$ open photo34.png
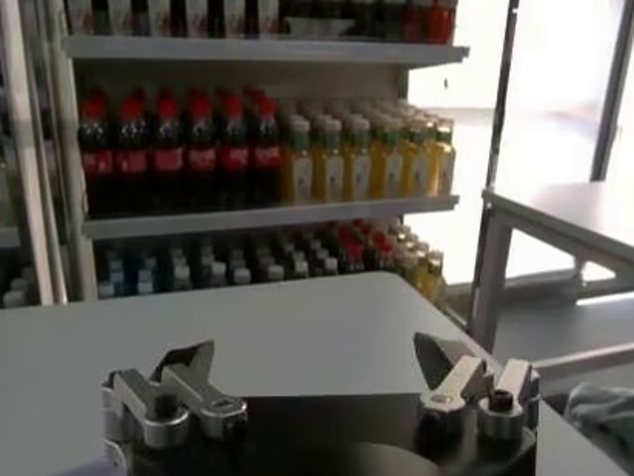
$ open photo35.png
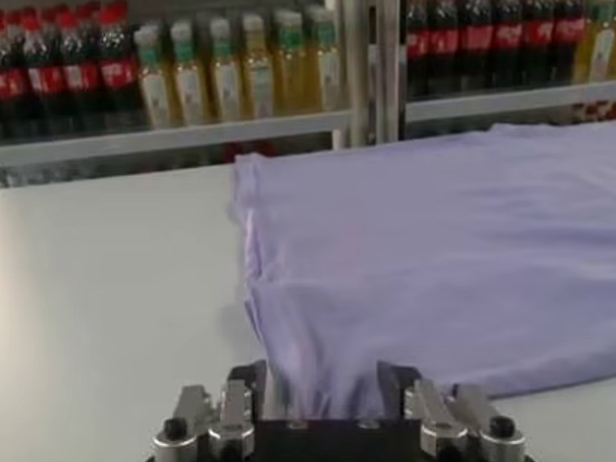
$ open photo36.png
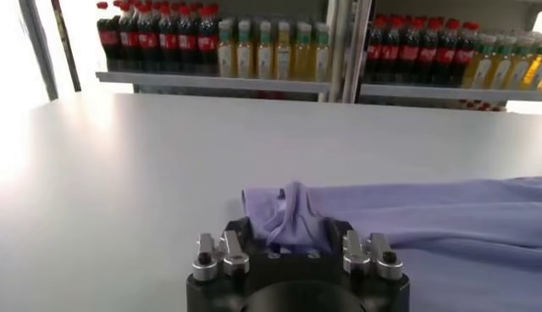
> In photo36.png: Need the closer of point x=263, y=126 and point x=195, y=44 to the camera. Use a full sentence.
Measured from the camera, the closer of point x=263, y=126 and point x=195, y=44 is point x=263, y=126.
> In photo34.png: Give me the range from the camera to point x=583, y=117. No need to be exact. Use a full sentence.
Relative to the camera, point x=583, y=117 sits at a depth of 7 feet.
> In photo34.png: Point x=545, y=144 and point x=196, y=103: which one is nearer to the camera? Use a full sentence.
Weighing point x=545, y=144 against point x=196, y=103 for camera distance, the nearer is point x=196, y=103.
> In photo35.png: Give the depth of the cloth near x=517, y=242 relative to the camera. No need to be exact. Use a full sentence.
The cloth near x=517, y=242 has a depth from the camera of 1 foot.
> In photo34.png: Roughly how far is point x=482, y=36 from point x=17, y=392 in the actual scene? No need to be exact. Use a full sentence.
Point x=482, y=36 and point x=17, y=392 are 6 feet apart.
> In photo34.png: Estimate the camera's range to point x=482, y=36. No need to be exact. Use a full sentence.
The depth of point x=482, y=36 is 6 feet.
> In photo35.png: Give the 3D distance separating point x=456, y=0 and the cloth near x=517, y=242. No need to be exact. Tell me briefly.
Straight-line distance, point x=456, y=0 to the cloth near x=517, y=242: 3 feet.
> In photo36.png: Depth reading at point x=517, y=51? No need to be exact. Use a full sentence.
The distance from the camera to point x=517, y=51 is 3 feet.
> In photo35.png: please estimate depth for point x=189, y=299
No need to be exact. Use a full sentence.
Seen from the camera, point x=189, y=299 lies at a depth of 1 foot.
